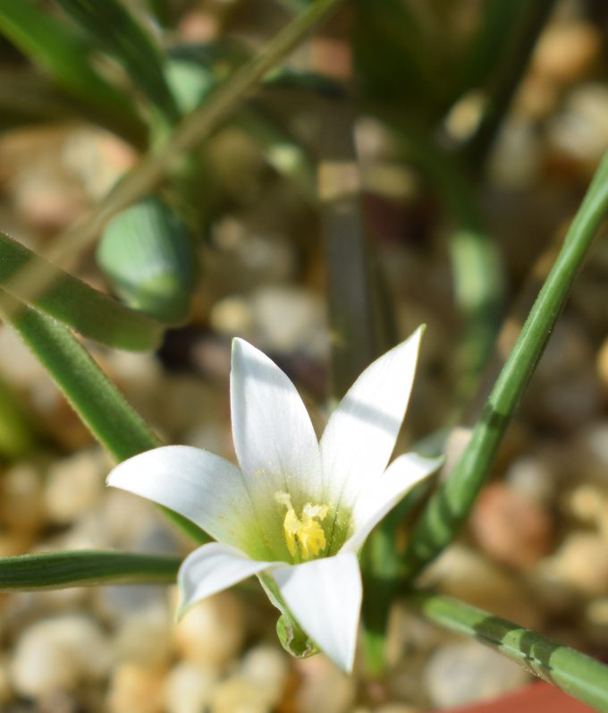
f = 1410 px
In this image, the depth of the romulea flava flower located at (290,492) is roughly 10 centimeters.
